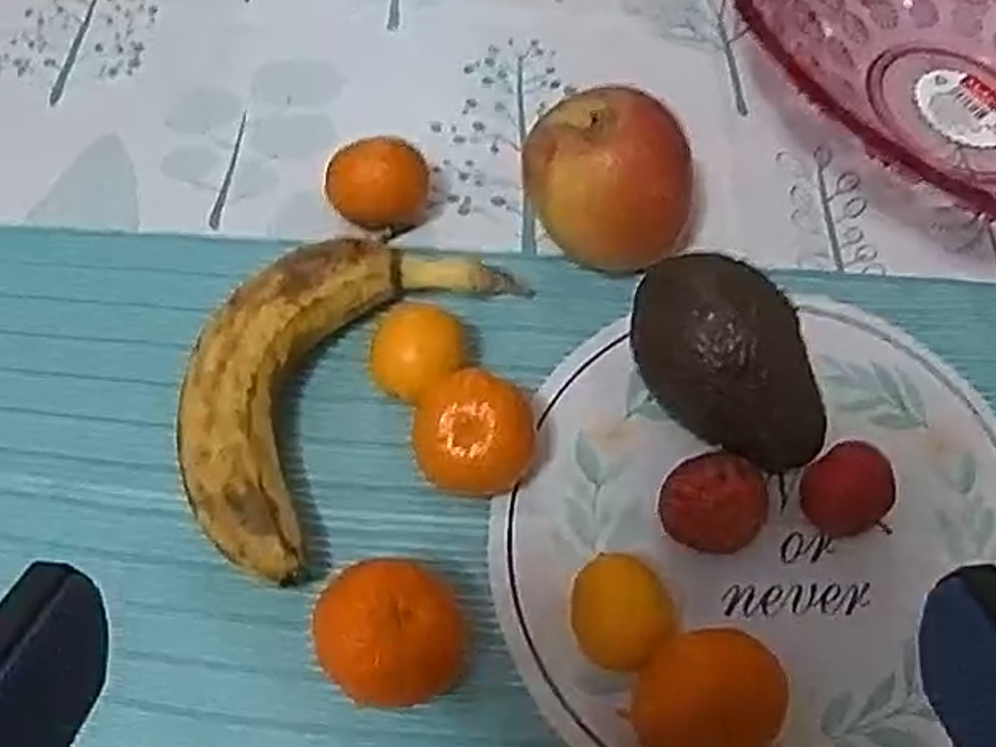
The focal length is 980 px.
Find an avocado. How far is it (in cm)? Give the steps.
Pixel: (728, 358)
Endpoints: (691, 252), (754, 468)
Span in pixels = sqrt((754 - 691)^2 + (468 - 252)^2) = 225 px
Actual span ≈ 7.5 cm
Distance = focal length * actual span / span in pixels = 980 * 7.5 / 225 = 32.7 cm
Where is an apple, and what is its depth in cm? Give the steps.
Pixel: (608, 174)
Endpoints: (532, 207), (692, 153)
Span in pixels = sqrt((692 - 532)^2 + (207 - 153)^2) = 169 px
Actual span ≈ 6.2 cm
Distance = focal length * actual span / span in pixels = 980 * 6.2 / 169 = 36.0 cm
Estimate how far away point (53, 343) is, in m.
0.352
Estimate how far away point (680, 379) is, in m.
0.315
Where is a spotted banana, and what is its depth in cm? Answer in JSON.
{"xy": [254, 406], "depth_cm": 31.3}
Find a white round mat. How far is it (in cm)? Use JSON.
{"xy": [924, 494], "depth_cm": 32.9}
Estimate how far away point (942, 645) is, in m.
0.102
